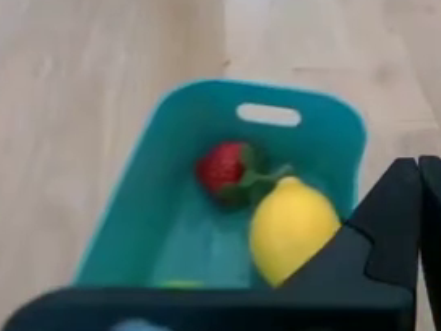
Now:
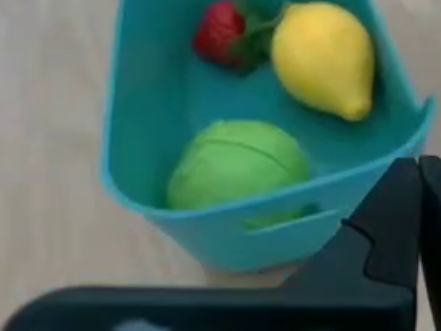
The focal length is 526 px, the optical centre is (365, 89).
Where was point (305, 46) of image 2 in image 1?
[282, 229]
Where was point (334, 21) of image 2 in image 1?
[316, 216]
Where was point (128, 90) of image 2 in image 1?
[115, 225]
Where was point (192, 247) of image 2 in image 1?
out of view
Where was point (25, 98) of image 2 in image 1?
[35, 153]
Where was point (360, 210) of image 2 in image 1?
on the gripper
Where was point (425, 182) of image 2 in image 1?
on the gripper
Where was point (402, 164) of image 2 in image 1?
on the gripper
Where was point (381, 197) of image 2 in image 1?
on the gripper
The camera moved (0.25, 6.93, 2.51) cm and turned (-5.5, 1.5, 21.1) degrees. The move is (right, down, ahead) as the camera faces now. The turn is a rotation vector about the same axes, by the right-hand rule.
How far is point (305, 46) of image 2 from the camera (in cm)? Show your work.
Same point in image 1: (282, 229)
Lens distortion: small
Without the rotation = (282, 229) rotated by (5.5, -1.5, -21.1) degrees = (316, 200)
Shift in y = 200 − 46 = 154 px
Pixels from centre = 200 − 89 = 111 px
Depth = (focal length × move down − pixels from centre × move ahead) / shift = (526 × 6.93 − 111 × 2.51) / 154 = (3645.18 − 278.61) / 154 = 3366.57 / 154 = 21.9 cm
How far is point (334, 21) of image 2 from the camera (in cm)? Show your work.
Same point in image 1: (316, 216)
Lens distortion: small
Without the rotation = (316, 216) rotated by (5.5, -1.5, -21.1) degrees = (343, 176)
Shift in y = 176 − 21 = 155 px
Pixels from centre = 176 − 89 = 87 px
Depth = (focal length × move down − pixels from centre × move ahead) / shift = (526 × 6.93 − 87 × 2.51) / 155 = (3645.18 − 218.37) / 155 = 3426.81 / 155 = 22.1 cm
